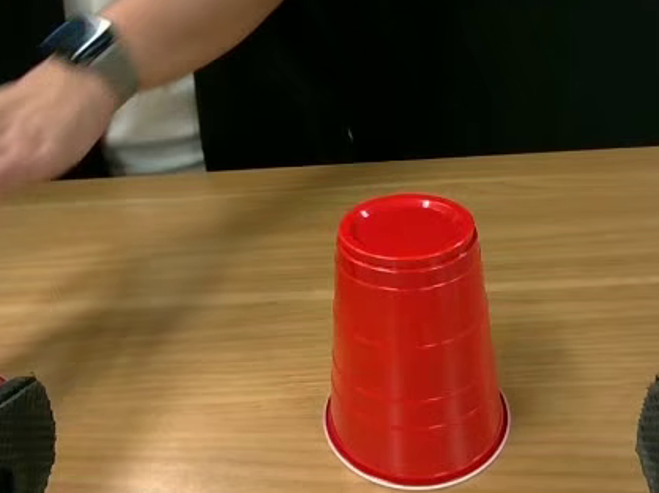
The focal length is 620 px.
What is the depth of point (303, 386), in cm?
35.0
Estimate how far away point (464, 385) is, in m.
0.274
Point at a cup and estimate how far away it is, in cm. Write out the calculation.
Pixel: (418, 418)
Edge pixels: (416, 194), (416, 487)
Size in the image = 487 - 194 = 293 px
True size: about 13.7 cm
Distance = focal length * true size / size in the image = 620 * 13.7 / 293 = 29.0 cm
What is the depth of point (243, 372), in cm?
36.5
